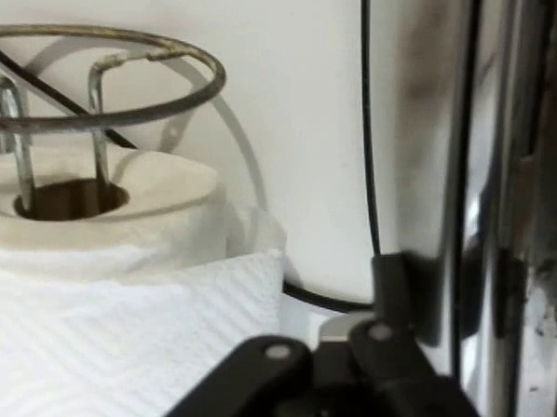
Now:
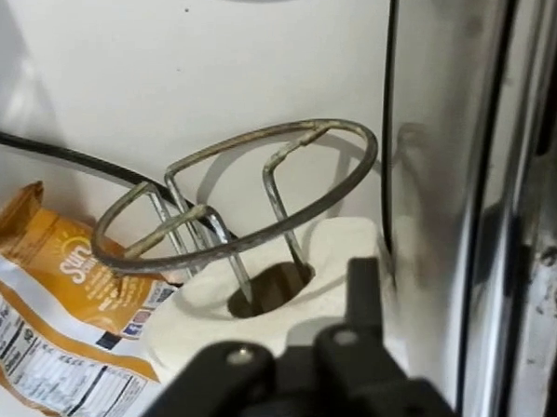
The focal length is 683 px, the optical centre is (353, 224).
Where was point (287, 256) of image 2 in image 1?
[90, 170]
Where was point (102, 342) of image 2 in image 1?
out of view
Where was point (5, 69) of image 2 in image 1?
out of view
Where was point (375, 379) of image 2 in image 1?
on the gripper
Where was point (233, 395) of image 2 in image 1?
on the gripper
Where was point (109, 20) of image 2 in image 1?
out of view
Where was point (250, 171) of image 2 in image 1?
[88, 69]
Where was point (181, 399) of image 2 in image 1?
on the gripper
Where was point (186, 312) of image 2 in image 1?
out of view
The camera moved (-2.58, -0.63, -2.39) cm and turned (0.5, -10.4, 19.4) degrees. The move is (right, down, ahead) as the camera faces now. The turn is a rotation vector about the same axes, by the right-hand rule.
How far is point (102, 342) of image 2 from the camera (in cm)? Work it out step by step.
In image 1: out of view, so can't triangulate
Depth by eye ≈ 35.8 cm
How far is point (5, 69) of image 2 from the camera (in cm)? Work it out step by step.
In image 1: out of view, so can't triangulate
Depth by eye ≈ 33.5 cm
